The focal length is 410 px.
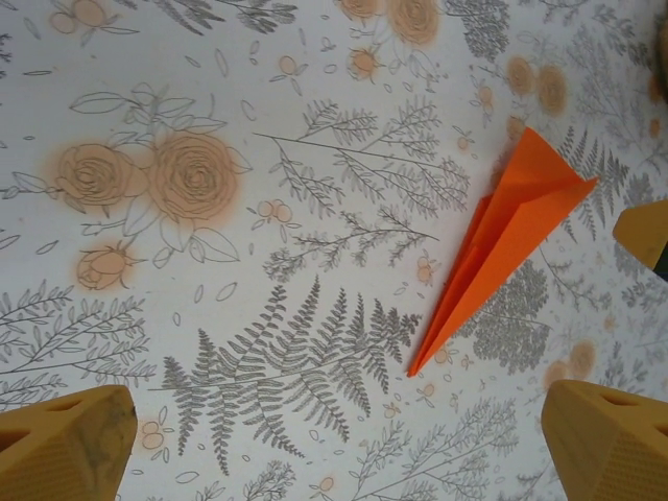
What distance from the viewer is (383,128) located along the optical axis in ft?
0.811

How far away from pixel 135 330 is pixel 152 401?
0.115ft

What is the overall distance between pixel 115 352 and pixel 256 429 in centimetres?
8.3

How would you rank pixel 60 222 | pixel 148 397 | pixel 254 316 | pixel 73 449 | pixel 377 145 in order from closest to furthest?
pixel 73 449, pixel 60 222, pixel 148 397, pixel 254 316, pixel 377 145

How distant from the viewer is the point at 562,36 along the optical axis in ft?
1.084

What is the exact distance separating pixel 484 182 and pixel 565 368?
0.192 meters

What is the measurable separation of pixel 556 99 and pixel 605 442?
33.0cm

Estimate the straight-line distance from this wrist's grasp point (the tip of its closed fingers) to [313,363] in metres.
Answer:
0.142

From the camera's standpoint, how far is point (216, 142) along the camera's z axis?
199 mm

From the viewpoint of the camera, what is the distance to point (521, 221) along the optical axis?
278 millimetres

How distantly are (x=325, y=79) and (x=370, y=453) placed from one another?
225 millimetres

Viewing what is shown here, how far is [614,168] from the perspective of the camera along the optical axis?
38.0 cm

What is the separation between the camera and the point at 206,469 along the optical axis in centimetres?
20.5

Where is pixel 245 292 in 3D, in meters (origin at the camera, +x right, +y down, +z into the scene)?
(-0.043, 0.021, 0.210)

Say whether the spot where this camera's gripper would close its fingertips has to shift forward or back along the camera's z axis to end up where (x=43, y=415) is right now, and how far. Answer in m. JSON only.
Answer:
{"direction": "back", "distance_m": 0.017}

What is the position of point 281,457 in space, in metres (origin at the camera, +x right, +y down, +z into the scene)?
(-0.027, 0.114, 0.225)

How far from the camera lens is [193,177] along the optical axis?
0.638 ft

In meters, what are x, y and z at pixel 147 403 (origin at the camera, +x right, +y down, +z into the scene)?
(-0.085, 0.071, 0.190)

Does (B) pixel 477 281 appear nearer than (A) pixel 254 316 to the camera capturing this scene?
No

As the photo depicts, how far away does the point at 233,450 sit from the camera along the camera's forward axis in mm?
211

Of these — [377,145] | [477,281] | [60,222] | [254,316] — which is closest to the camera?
[60,222]

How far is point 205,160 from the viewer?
19.6cm

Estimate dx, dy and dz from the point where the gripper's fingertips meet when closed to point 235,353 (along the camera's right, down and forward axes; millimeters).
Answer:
(-50, 17, 116)

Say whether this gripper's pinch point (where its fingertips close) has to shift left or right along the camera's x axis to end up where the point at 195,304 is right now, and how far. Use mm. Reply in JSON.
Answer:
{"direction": "left", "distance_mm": 66}

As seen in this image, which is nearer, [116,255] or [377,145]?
[116,255]

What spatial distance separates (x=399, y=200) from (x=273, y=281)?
9.5cm

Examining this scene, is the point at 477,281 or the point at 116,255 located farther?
the point at 477,281
